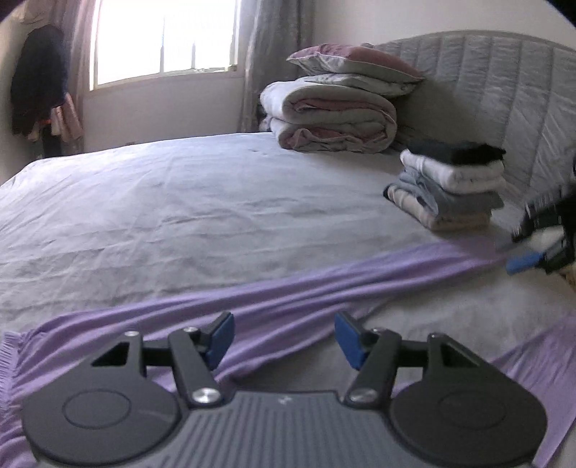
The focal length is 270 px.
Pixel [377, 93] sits 90.9 centimeters from the camera.
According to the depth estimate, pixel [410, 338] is 22.4 centimeters from the camera.
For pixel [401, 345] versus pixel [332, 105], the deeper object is pixel [332, 105].
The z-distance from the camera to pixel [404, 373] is 18.5 centimeters.
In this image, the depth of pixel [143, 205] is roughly 47.4 centimeters.
